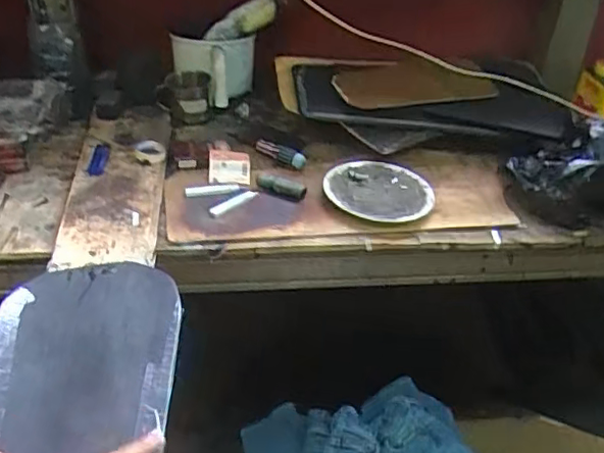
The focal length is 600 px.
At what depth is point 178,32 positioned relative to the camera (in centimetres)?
108.8

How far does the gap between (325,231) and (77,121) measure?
494 millimetres

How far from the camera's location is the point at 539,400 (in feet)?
5.119

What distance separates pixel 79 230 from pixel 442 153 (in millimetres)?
606

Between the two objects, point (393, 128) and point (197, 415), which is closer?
point (393, 128)

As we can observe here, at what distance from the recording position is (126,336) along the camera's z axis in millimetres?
653

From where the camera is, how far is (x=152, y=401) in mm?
590

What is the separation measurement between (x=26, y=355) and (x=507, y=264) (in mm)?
668

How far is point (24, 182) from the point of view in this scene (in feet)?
2.982

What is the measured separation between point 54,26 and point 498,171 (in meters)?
0.815

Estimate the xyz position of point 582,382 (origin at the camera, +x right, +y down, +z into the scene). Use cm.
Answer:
(73.3, 40.7, 157.2)

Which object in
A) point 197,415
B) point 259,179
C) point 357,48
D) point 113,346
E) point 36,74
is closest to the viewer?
point 113,346

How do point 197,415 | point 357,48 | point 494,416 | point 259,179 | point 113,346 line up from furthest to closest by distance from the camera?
point 494,416 > point 197,415 > point 357,48 > point 259,179 > point 113,346

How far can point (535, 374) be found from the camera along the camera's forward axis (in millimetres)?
1547

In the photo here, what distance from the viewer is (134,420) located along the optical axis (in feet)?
1.862

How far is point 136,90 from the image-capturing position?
1.078 meters

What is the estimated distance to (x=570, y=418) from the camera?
1.561 m

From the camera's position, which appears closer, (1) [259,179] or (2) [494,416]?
(1) [259,179]

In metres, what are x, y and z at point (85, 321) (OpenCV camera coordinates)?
(-0.235, 0.103, 0.651)

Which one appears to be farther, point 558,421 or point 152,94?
point 558,421

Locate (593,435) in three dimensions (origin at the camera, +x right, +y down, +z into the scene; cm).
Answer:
(74.7, 53.5, 154.1)

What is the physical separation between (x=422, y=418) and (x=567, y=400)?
757 mm

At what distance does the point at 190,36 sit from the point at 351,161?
1.222 ft
